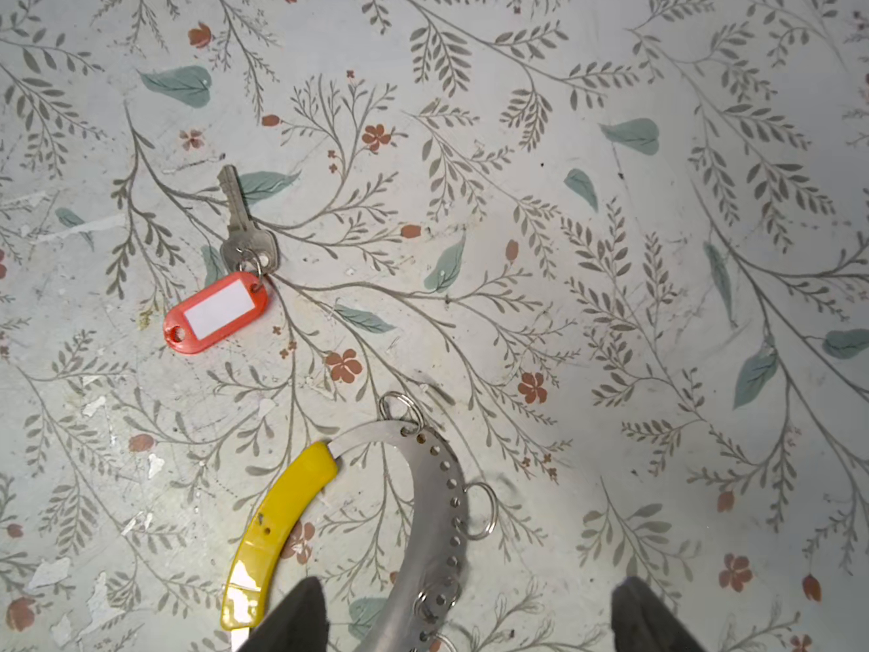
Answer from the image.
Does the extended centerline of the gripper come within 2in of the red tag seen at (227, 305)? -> no
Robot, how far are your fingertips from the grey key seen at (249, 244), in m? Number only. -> 0.180
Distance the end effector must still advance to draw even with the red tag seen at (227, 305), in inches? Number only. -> 5.1
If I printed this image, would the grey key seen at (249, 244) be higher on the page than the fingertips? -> yes
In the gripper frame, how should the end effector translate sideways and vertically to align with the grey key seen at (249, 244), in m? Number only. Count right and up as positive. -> [-0.102, 0.036]
